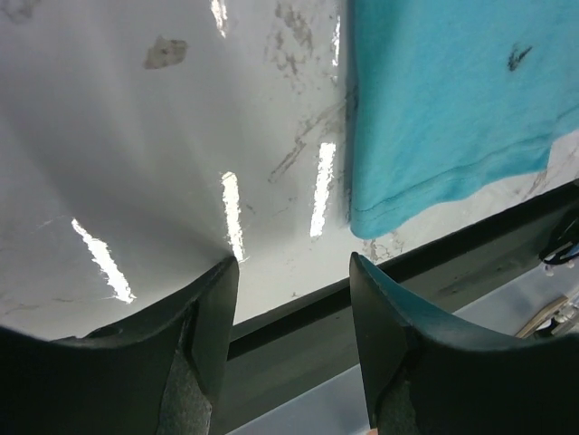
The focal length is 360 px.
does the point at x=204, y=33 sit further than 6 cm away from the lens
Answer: Yes.
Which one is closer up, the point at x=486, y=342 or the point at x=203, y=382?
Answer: The point at x=486, y=342.
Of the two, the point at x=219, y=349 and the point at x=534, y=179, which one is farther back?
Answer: The point at x=534, y=179.
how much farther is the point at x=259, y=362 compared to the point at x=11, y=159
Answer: 13.8 cm.
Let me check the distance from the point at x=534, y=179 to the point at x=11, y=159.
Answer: 28.8 cm.
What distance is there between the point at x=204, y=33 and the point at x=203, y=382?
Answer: 9.1 cm.
